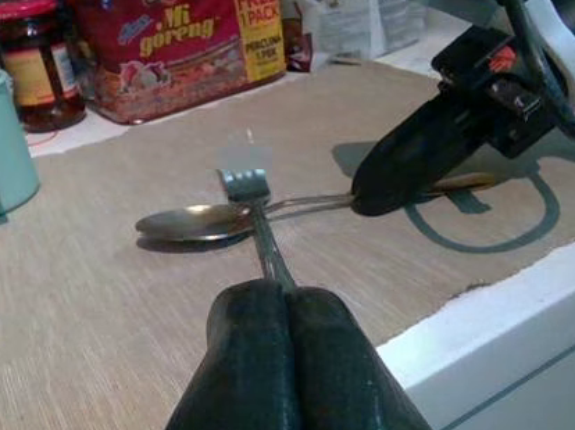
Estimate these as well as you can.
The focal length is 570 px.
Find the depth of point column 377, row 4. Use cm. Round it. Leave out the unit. 56
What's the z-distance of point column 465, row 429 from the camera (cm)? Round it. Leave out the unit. 26
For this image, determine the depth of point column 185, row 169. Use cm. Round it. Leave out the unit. 39
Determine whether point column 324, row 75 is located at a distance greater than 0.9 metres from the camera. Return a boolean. false
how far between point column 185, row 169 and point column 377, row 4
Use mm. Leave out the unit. 287
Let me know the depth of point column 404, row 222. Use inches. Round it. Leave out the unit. 12
